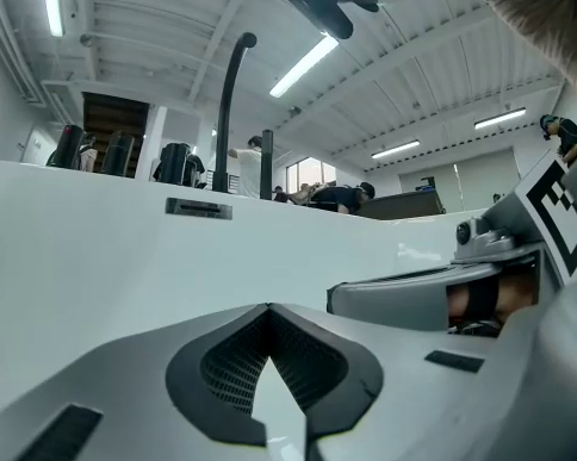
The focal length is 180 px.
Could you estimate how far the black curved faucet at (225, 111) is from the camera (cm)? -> It's 33.2 cm away.
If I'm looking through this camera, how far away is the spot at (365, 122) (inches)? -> Roughly 126.5 in.
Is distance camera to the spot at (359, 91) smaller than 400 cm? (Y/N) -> Y.
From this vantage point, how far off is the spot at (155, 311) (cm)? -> Its depth is about 21.3 cm.
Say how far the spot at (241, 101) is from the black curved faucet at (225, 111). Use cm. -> 310.0 cm or so.
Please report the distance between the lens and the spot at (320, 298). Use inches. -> Around 16.0 in.
